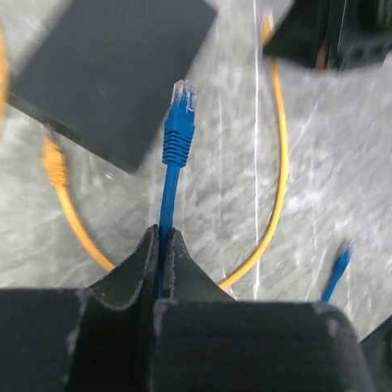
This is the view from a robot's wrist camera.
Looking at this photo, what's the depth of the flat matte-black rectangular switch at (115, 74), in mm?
224 mm.
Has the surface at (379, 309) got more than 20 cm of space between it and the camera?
Yes
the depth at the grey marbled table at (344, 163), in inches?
Looks like 14.5 in.
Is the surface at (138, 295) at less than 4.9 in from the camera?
Yes
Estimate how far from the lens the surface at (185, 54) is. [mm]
Approximately 252 mm.
